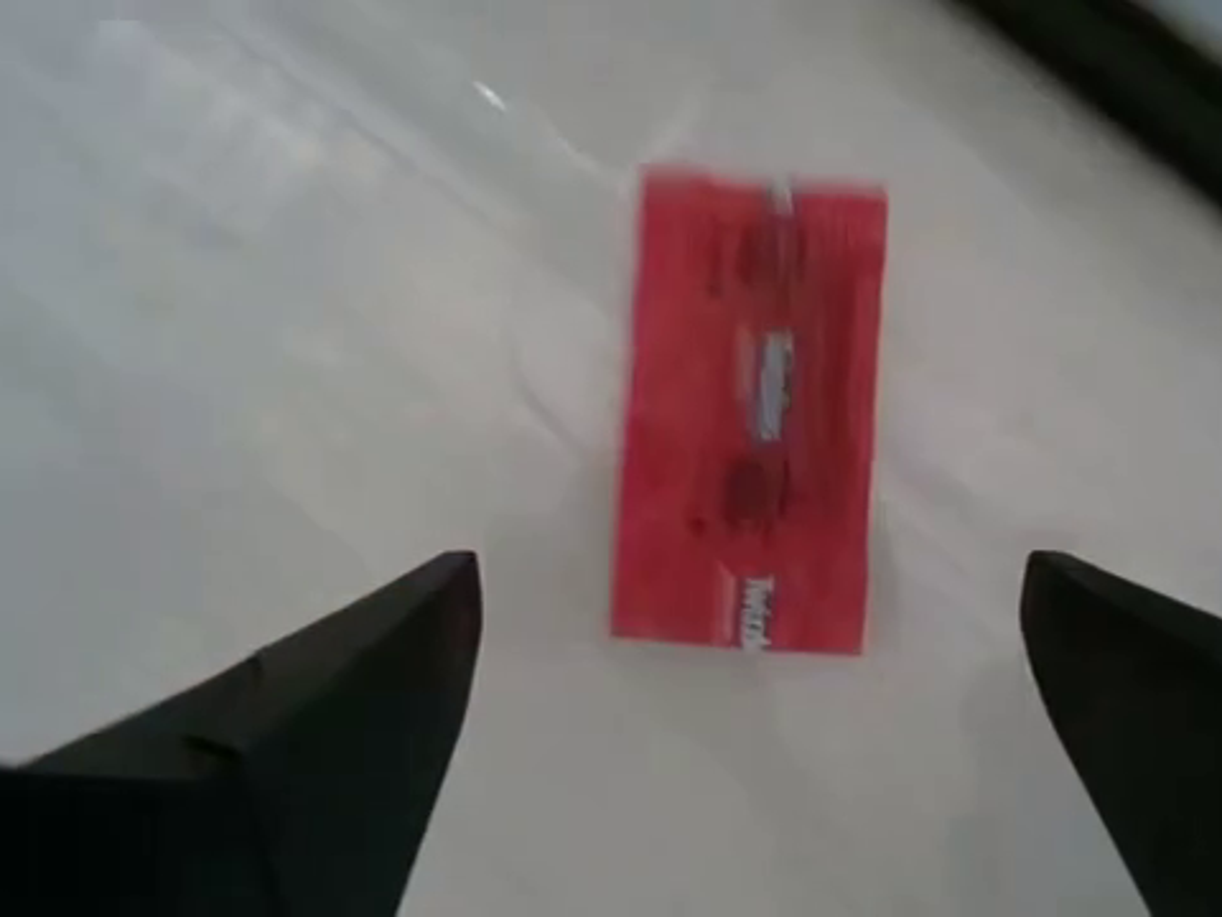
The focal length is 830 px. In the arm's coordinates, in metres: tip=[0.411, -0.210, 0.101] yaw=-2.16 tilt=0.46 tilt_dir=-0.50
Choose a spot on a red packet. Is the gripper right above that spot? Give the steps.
Red packet: pixel (744, 520)
Where the gripper would land: (749, 573)
Offset right in the picture ~ -0.002 m
Offset up in the picture ~ 0.013 m
Picture right, in the arm's axes = (cos(yaw), sin(yaw)) = (cos(-2.16), sin(-2.16)) = (-0.556, -0.831)
Picture up, in the arm's axes = (-sin(yaw), cos(yaw)) = (0.831, -0.556)
Move = offset right * picture right + offset up * picture up = -0.002 * (-0.556, -0.831) + 0.013 * (0.831, -0.556) = (0.012, -0.006) m
New position = tip + move = (0.411, -0.210) + (0.012, -0.006) = (0.423, -0.216) m
Length of the move = sqrt(0.012**2 + (-0.006)**2) = 0.013 m
Lined up (within 0.02 m)? 0.013 < 0.02, so yes
